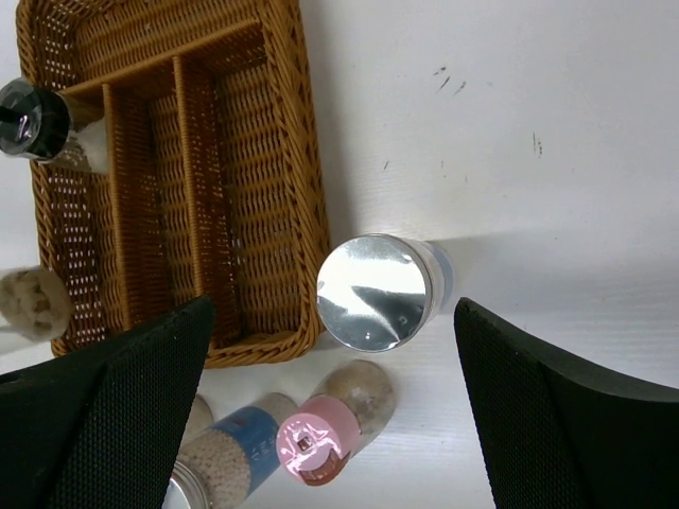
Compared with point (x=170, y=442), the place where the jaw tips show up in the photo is higher.
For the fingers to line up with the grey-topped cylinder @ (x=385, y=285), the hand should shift 2.3 centimetres right.
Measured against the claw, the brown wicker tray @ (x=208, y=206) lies left.
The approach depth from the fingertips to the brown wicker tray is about 18.3 centimetres.
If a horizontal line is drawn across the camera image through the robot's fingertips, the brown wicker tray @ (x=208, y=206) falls above it.
